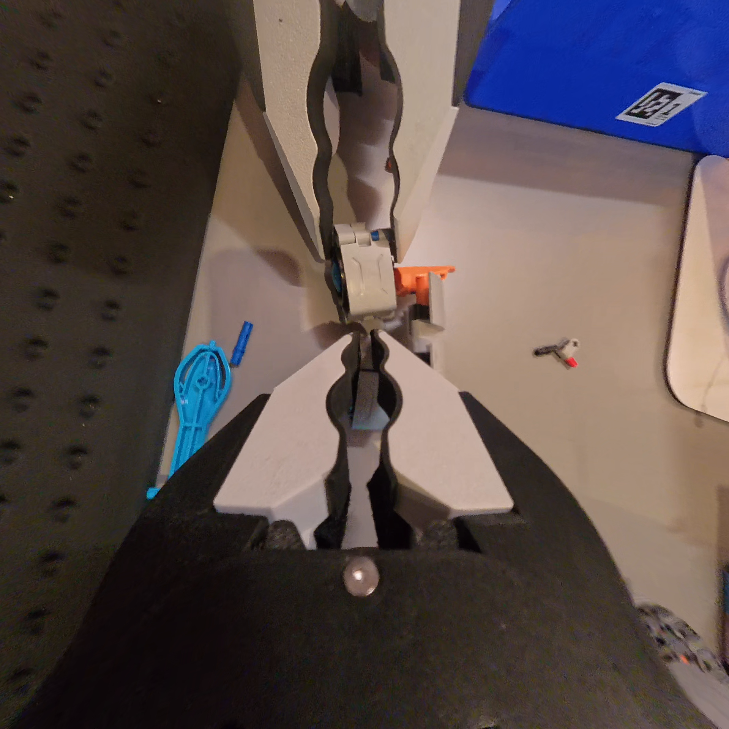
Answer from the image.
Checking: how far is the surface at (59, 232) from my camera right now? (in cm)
Looks like 14 centimeters.
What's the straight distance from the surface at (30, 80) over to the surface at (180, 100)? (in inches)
Best guess: 2 inches.
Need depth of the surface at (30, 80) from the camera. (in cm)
The surface at (30, 80) sits about 14 centimeters away.
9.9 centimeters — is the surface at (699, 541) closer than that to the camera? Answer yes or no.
no
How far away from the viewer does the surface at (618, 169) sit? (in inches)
Close to 10 inches.
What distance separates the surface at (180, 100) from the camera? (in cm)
Somewhere near 15 centimeters.
